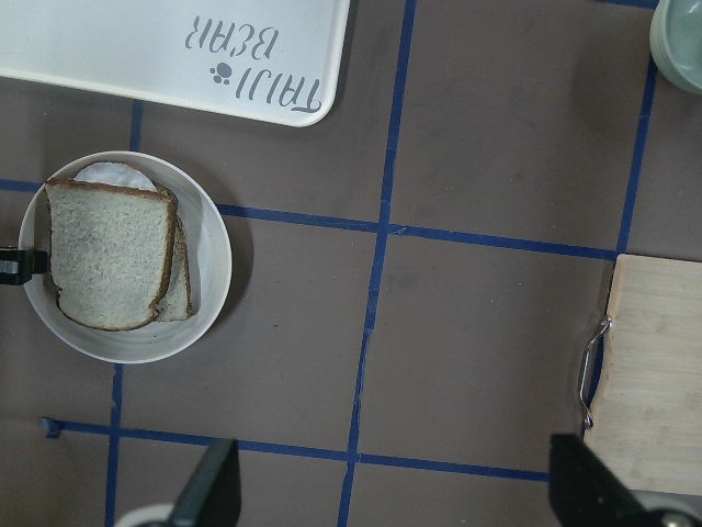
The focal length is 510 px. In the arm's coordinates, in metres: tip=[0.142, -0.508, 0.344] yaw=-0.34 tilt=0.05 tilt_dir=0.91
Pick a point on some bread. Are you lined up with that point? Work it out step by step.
Bread: at (113, 233)
Going straight down, the gripper lands at: (361, 298)
Gap right in the picture: about -0.222 m
Gap up in the picture: about 0.071 m
Picture right, in the arm's axes = (cos(yaw), sin(yaw)) = (cos(-0.34), sin(-0.34)) = (0.943, -0.333)
Picture up, in the arm's axes = (-sin(yaw), cos(yaw)) = (0.333, 0.943)
Move = gap right * picture right + gap up * picture up = -0.222 * (0.943, -0.333) + 0.071 * (0.333, 0.943) = (-0.186, 0.141) m
New position = tip + move = (0.142, -0.508) + (-0.186, 0.141) = (-0.044, -0.367) m
Distance to move = sqrt((-0.186)^2 + 0.141^2) = 0.233 m
Lined up (within 0.02 m)? 0.233 >= 0.02, so no
